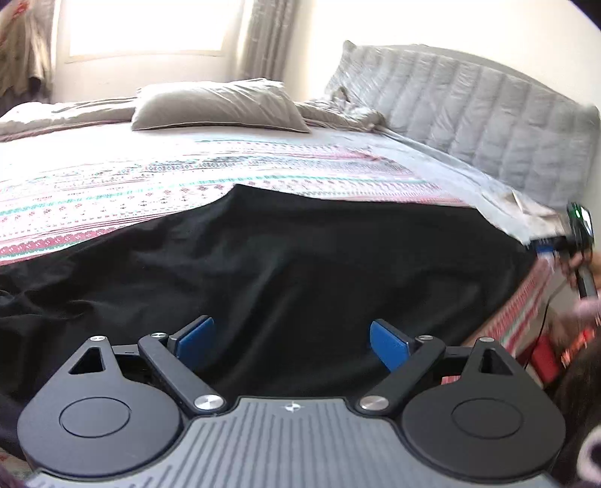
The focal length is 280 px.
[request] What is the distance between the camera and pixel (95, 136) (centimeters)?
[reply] 63.0 centimeters
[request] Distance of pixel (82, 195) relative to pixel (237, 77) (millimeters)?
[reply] 2198 millimeters
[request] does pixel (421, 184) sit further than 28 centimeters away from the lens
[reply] yes
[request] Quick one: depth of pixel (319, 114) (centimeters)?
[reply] 107.3 centimeters
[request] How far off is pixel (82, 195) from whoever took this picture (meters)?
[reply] 0.339 meters
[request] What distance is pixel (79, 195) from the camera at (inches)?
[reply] 13.3 inches
